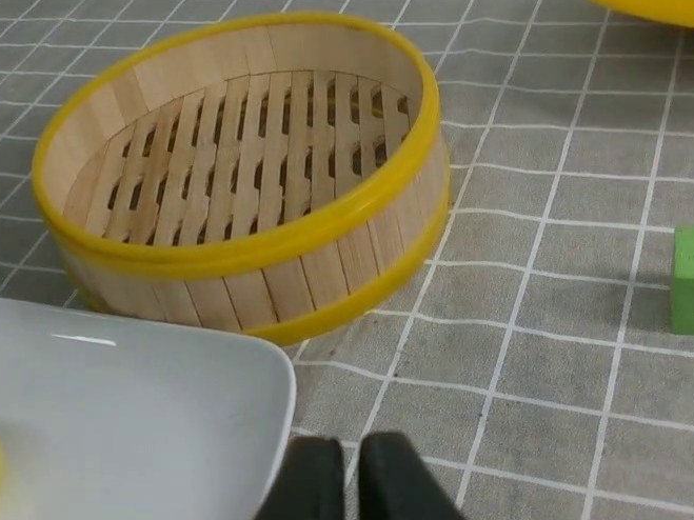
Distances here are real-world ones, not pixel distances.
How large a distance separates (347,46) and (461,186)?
113mm

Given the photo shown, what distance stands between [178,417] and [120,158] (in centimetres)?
18.5

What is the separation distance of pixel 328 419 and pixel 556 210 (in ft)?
0.577

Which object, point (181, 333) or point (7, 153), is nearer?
point (181, 333)

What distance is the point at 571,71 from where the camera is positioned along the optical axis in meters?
0.611

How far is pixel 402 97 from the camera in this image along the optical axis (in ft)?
1.776

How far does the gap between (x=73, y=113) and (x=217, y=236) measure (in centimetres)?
12.4

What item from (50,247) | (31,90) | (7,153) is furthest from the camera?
(31,90)

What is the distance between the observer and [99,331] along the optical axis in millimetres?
481

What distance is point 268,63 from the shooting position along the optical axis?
0.608 m

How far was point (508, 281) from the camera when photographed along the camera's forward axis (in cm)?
47.9

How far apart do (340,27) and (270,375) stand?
241 millimetres

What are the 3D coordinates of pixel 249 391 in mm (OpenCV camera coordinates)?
(-45, 60, 433)

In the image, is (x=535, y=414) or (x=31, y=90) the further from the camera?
(x=31, y=90)

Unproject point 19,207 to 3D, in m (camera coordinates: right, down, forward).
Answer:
(-0.211, -0.034, 0.608)

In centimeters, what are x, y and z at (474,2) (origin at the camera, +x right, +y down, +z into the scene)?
(9.3, -18.8, 70.1)

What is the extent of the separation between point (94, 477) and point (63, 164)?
0.187 metres

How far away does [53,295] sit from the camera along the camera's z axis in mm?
535

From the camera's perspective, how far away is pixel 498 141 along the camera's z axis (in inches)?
22.34

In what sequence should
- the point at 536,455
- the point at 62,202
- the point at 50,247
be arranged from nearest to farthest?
the point at 536,455
the point at 62,202
the point at 50,247

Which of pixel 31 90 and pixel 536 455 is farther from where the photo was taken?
pixel 31 90

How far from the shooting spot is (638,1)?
0.539 metres

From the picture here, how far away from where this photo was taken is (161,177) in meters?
0.545
